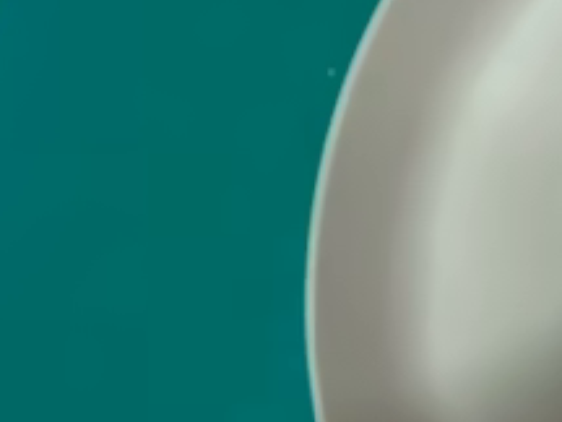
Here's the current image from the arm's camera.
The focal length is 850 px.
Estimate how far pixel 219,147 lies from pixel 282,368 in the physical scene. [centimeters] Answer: They're about 4.4 cm apart.
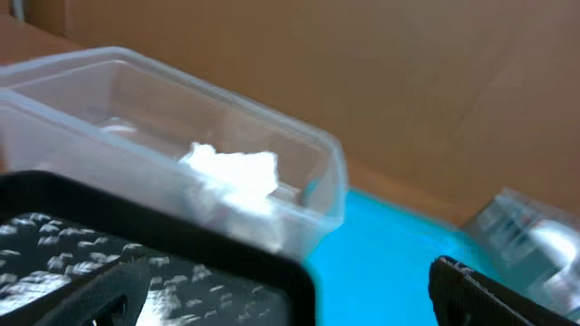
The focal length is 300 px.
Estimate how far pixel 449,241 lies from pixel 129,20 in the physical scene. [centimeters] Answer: They're about 70.2 cm apart.
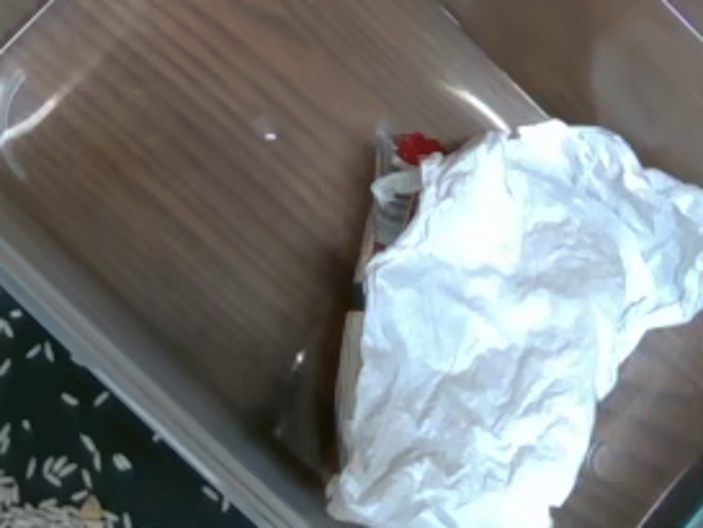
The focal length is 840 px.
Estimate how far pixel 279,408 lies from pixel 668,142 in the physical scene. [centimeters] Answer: They're about 16.6 cm apart.
